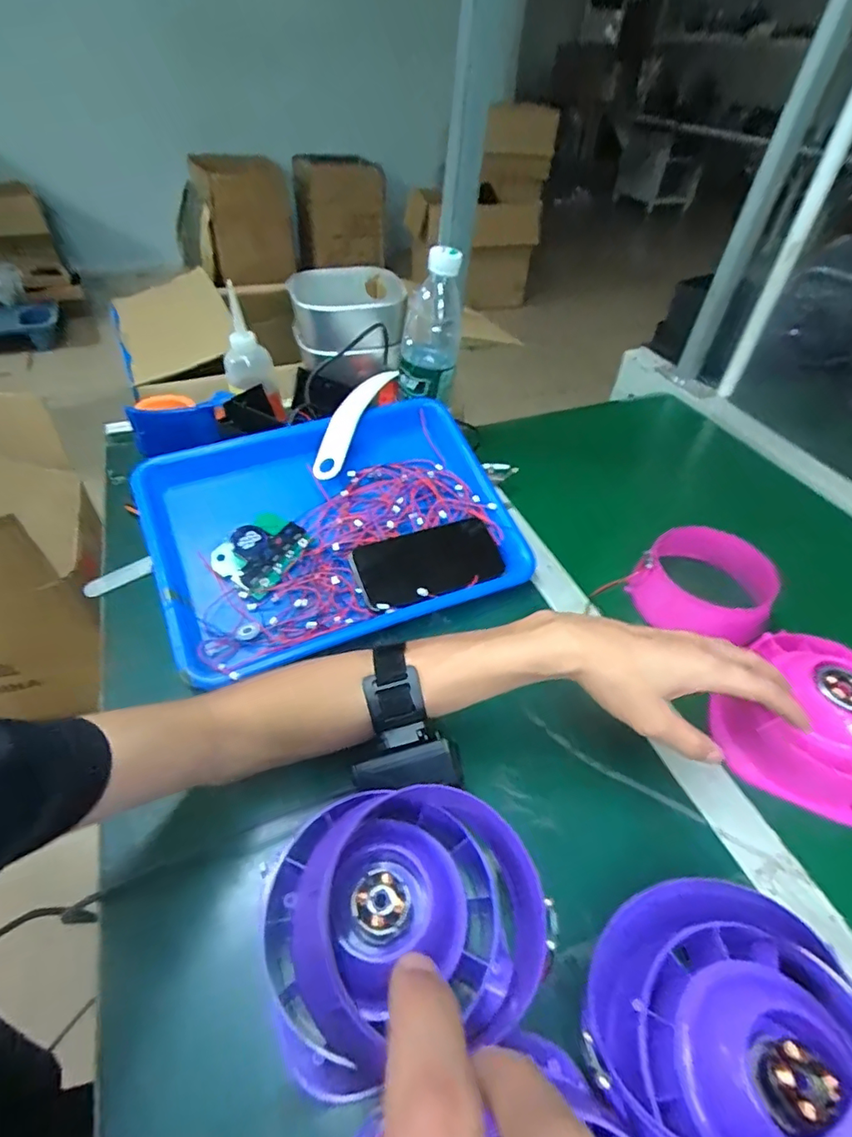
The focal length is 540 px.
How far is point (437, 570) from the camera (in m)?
0.514
